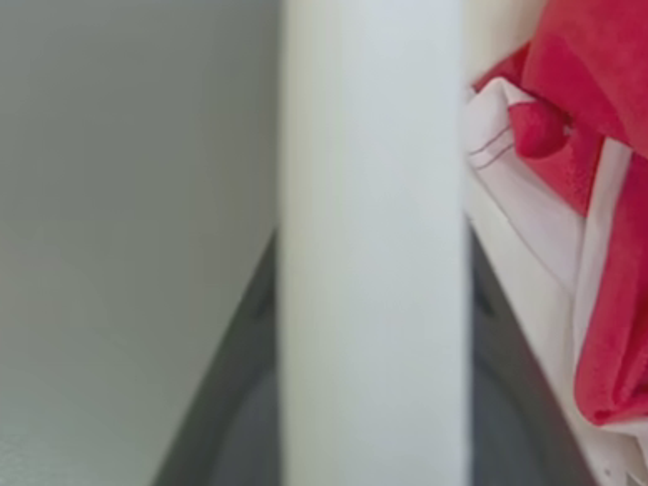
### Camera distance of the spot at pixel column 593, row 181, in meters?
0.171 meters.

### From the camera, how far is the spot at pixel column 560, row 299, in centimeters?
18.6 centimeters.

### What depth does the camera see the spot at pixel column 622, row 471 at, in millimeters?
188 millimeters.

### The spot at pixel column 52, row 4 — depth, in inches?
8.0 inches.

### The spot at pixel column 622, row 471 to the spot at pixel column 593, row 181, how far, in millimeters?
67 millimeters.

